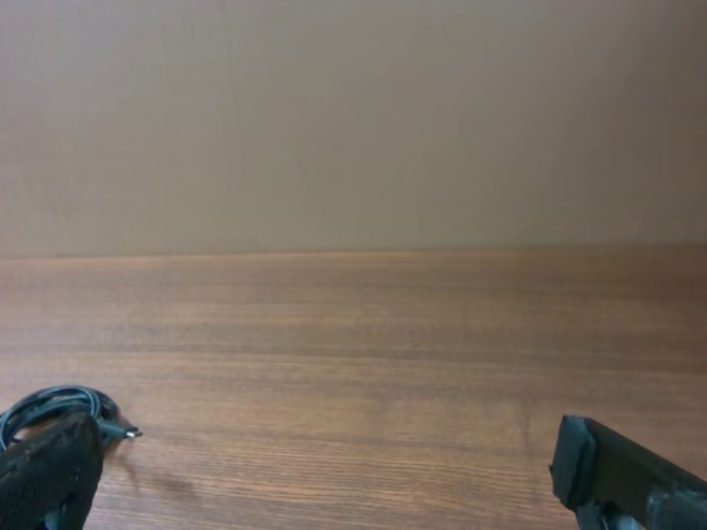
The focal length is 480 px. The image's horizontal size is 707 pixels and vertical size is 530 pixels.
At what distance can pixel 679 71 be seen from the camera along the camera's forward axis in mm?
508

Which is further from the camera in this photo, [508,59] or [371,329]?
[508,59]

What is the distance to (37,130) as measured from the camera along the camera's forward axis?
2.010 ft

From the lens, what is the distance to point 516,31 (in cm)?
50.6

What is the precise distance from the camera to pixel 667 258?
0.558 meters

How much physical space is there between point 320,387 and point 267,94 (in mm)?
356

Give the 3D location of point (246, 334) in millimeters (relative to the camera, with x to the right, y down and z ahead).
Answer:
(-107, 70, 472)

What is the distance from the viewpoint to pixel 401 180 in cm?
59.4

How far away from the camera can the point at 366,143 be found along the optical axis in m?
0.577

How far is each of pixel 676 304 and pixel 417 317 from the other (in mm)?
249

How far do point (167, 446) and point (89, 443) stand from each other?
28.8 centimetres

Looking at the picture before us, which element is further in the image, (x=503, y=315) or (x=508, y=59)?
(x=508, y=59)

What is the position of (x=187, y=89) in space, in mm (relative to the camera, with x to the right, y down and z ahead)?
(-201, -213, 569)

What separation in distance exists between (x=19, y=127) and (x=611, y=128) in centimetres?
73.7

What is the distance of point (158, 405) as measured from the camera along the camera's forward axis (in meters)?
0.385

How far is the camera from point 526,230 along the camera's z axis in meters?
0.608

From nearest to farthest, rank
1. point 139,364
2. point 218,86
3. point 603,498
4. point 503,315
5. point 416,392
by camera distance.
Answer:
point 603,498 → point 416,392 → point 139,364 → point 503,315 → point 218,86

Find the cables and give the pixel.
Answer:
(47, 412)
